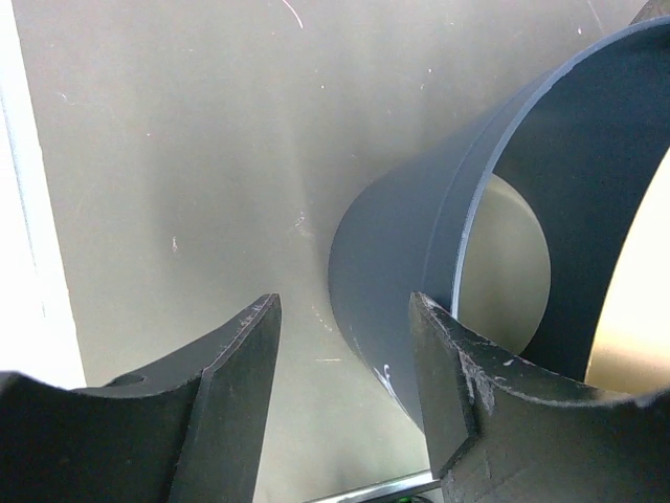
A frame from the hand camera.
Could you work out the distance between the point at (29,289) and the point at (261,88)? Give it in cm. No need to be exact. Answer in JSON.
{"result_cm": 26}
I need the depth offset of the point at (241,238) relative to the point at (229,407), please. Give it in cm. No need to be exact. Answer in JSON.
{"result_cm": 27}
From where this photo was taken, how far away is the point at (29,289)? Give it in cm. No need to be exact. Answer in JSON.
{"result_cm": 33}
